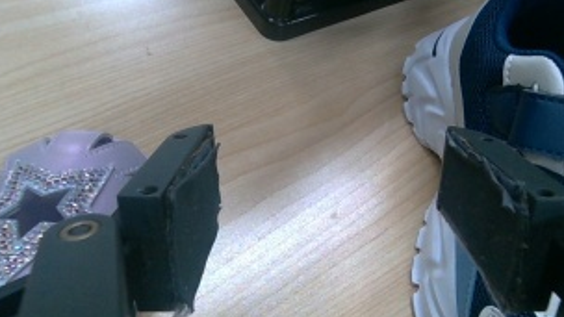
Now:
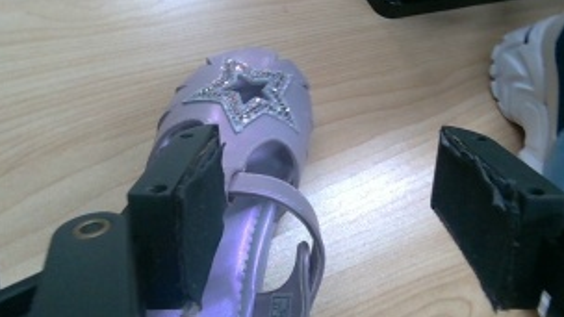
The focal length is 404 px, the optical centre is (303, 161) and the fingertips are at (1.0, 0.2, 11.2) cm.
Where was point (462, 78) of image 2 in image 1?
[370, 103]
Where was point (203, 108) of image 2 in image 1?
out of view
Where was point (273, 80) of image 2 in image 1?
[76, 187]
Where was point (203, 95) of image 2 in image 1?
out of view
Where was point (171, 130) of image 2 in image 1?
out of view
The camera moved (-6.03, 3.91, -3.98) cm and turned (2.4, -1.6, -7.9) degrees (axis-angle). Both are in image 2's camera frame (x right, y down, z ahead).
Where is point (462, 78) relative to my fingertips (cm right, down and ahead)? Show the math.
Match in image 1: (370, 103)
Lens distortion: small
Without the rotation = (370, 103) rotated by (-2.4, 1.6, 7.9) degrees = (387, 130)
Shift in x = 387 - 462 = -75 px
Pixels from centre = 387 - 303 = 84 px
Depth = (focal length * move right - pixels from centre * move ahead) / shift = (404 * (-6.03) - 84 * (-3.98)) / (-75) = (-2436.12 - (-334.32)) / (-75) = -2101.8 / (-75) = 28.0 cm
Right of the camera = (x - centre x) * depth / focal length = (462 - 303) * 28.0 / 404 = 11.0 cm
Down from the camera = (y - centre y) * depth / focal length = (78 - 161) * 28.0 / 404 = -5.8 cm
From the fingertips = (right, down, depth) - fingertips = (11.0, -5.8, 28.0) - (1.0, 0.2, 11.2) = (10.0, -6.0, 16.8) cm
Between the fingers? no
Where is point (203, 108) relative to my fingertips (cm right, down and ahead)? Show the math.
Match in image 1: out of view, so can't triangulate
Depth by eye ≈ 15.9 cm
Right of the camera = (x - centre x) * depth / focal length = (203 - 303) * 15.9 / 404 = -3.9 cm
Down from the camera = (y - centre y) * depth / focal length = (108 - 161) * 15.9 / 404 = -2.1 cm
From the fingertips = (right, down, depth) - fingertips = (-3.9, -2.1, 15.9) - (1.0, 0.2, 11.2) = (-4.9, -2.3, 4.7) cm
Between the fingers? no
